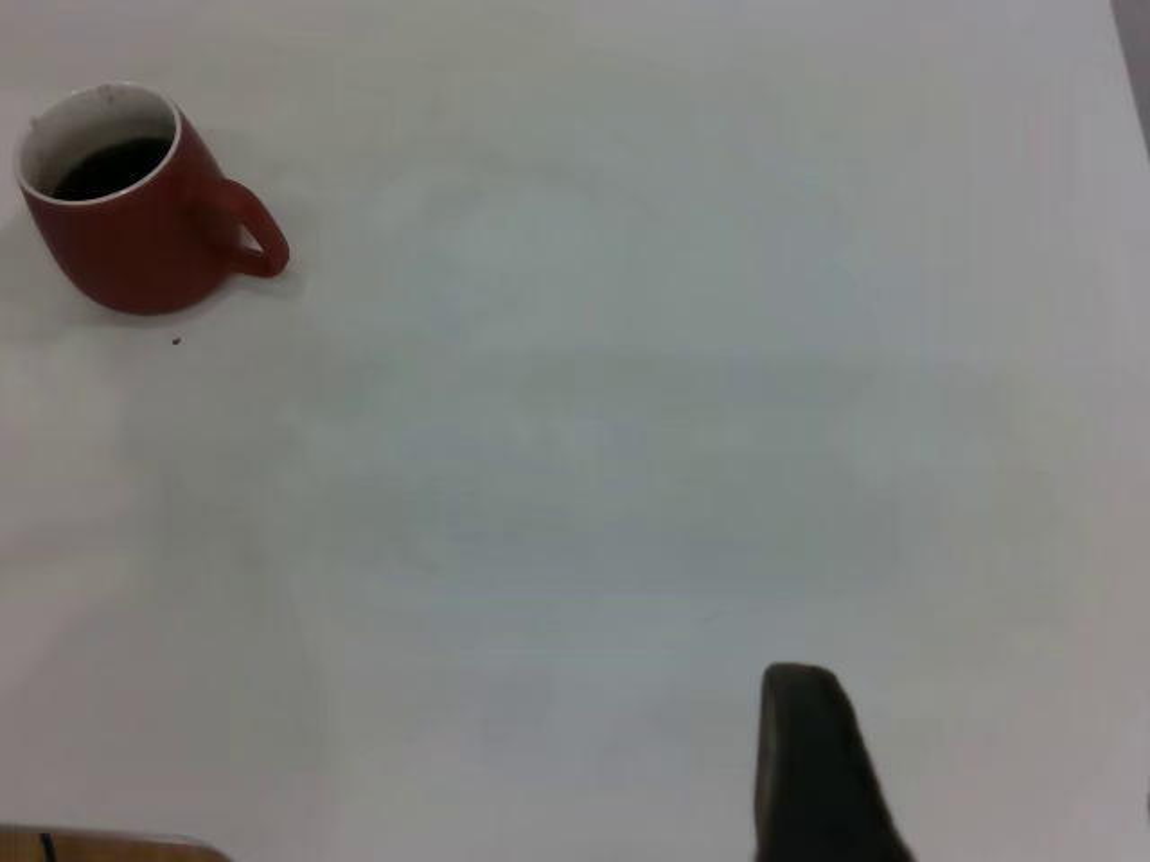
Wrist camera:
**Question:** How wide does the cup measure?
(A) 0.181 m (B) 0.093 m (C) 0.352 m
**Answer:** B

